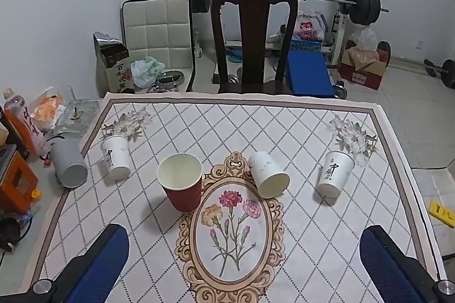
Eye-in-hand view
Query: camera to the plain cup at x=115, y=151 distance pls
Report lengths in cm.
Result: ~59.6 centimetres.
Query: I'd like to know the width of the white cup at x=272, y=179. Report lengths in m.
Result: ~0.061 metres.
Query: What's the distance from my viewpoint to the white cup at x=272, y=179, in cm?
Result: ~55.3 centimetres.
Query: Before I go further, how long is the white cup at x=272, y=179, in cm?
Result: ~10.1 centimetres.
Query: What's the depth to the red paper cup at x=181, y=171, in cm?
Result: ~51.5 centimetres.
